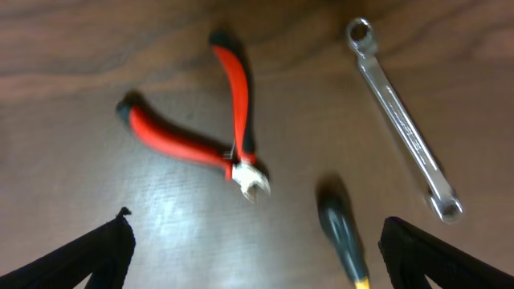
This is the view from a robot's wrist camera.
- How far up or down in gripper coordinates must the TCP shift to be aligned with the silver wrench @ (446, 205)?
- Down by 0.055 m.
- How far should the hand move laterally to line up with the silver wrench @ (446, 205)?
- Right by 0.147 m.
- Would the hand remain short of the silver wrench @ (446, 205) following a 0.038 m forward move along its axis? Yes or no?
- Yes.
